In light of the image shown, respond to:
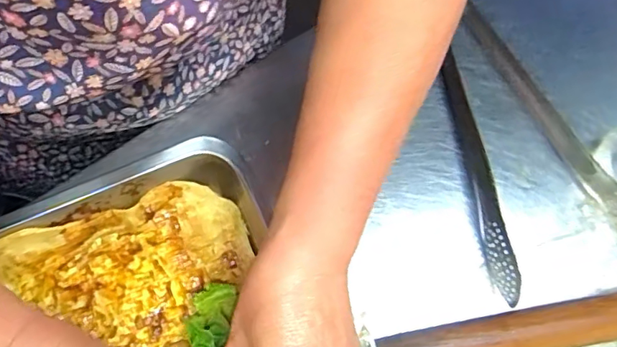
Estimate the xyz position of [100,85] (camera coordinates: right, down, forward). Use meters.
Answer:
(-0.112, -0.047, 0.266)

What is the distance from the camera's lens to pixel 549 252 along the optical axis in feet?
1.56

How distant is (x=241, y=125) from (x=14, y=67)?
24.5 cm

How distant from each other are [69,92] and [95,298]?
0.621 feet

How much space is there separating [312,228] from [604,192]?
11.70 inches

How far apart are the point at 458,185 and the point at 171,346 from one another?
0.912 ft

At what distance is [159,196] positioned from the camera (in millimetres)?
405

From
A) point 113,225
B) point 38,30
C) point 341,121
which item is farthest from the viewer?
point 113,225

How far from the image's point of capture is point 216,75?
461 millimetres

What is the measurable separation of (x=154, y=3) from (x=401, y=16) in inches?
5.39

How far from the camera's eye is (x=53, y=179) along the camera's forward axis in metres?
0.58

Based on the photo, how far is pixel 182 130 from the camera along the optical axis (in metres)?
0.47

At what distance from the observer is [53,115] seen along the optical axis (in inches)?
14.97

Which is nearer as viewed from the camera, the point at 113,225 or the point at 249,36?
the point at 113,225

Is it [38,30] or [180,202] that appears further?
[180,202]

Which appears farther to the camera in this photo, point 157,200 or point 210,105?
point 210,105

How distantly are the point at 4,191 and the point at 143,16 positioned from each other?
0.53 meters

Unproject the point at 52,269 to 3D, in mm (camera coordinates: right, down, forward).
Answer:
(-205, 77, 385)

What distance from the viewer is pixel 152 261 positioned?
39.9 centimetres

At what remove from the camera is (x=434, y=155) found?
48.6 cm

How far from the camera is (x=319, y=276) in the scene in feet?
1.00

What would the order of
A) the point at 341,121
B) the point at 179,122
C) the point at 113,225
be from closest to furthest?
the point at 341,121, the point at 113,225, the point at 179,122

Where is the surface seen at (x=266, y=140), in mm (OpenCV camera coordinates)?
(-40, -29, 464)
